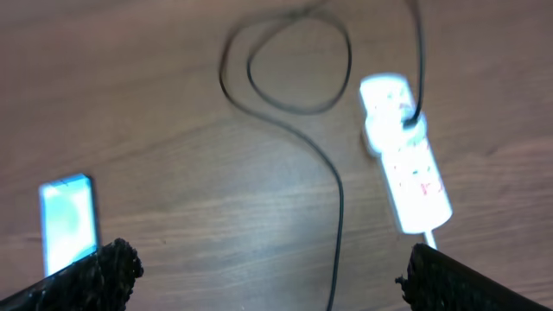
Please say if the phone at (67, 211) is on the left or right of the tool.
left

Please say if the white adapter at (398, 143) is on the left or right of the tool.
right

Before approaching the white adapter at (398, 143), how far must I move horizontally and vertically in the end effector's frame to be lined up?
right 15.1 cm; down 6.0 cm

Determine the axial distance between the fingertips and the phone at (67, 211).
approximately 25.1 cm

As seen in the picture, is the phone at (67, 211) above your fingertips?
yes

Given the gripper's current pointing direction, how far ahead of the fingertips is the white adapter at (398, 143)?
approximately 24.7 cm

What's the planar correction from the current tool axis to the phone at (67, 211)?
left 29.5 cm; down 16.7 cm

